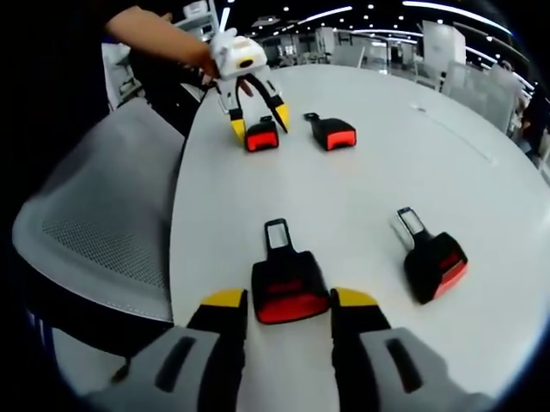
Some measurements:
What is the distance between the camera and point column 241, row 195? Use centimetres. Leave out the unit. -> 20.9
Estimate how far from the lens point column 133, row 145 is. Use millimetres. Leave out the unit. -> 222
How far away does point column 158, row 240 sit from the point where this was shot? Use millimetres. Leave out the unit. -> 192
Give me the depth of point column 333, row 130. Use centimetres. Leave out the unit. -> 21.8
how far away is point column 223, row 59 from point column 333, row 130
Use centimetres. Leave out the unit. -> 18.9
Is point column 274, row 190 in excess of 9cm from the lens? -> Yes
